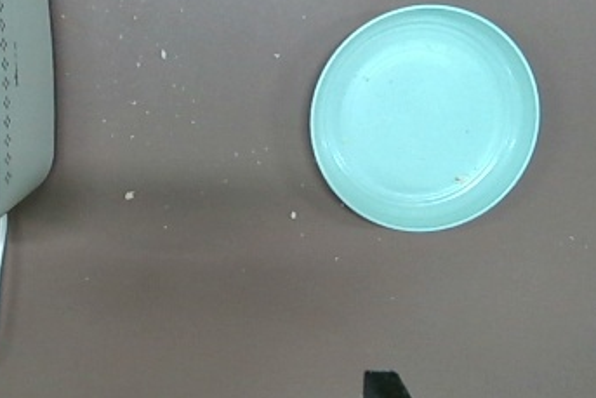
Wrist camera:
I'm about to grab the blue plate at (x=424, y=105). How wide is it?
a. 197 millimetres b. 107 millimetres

a.

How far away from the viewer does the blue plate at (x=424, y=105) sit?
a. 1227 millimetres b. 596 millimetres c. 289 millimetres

b.

